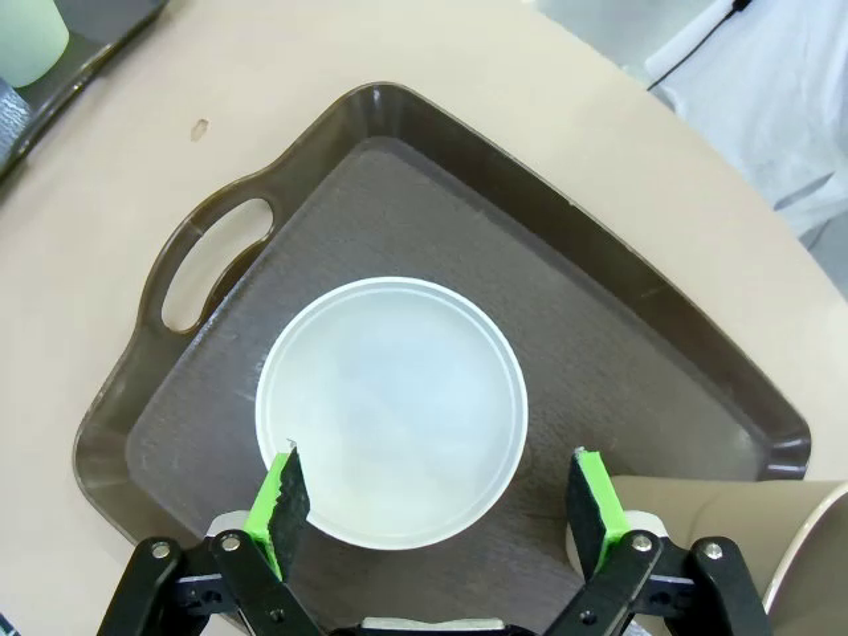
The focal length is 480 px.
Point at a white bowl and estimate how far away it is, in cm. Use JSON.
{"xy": [391, 404], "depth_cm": 23.3}
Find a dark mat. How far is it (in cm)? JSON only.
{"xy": [399, 213], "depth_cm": 26.4}
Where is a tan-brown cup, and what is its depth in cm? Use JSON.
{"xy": [782, 558], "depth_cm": 9.6}
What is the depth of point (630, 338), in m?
0.268
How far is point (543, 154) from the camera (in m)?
0.286
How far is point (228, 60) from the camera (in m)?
0.271
